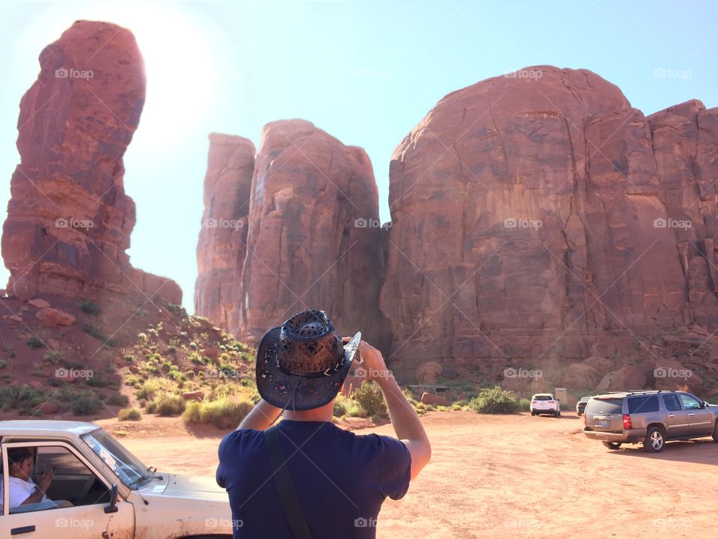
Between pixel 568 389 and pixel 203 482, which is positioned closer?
pixel 203 482

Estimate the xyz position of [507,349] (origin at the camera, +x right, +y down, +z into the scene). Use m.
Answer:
(11.76, 6.31, 42.16)

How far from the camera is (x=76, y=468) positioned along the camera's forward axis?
452 cm

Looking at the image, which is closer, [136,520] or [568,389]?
[136,520]

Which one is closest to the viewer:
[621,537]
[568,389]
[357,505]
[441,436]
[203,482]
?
[357,505]

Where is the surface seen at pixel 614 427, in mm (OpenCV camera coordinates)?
(6496, 4023, 13531)

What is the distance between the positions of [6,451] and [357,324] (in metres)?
50.4

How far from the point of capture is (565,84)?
162 ft

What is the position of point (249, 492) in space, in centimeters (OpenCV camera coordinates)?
(-38, 77, 184)

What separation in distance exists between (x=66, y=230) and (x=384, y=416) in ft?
79.8

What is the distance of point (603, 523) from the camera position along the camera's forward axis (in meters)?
7.07

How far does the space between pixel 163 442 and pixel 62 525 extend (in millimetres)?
12406

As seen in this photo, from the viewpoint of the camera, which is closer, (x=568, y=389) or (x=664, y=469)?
(x=664, y=469)

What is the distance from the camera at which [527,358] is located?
41312 mm

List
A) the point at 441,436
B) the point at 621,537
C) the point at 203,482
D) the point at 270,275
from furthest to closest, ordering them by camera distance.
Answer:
the point at 270,275 > the point at 441,436 > the point at 621,537 > the point at 203,482

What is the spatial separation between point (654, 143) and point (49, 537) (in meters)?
52.1

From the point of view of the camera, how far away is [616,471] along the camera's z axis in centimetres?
1079

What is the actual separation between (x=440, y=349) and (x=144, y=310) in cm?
2357

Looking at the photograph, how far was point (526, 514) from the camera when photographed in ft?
24.9

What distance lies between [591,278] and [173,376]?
32917 millimetres

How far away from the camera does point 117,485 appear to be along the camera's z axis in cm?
400

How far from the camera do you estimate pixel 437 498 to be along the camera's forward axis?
8.55 m

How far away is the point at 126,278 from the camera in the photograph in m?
37.4
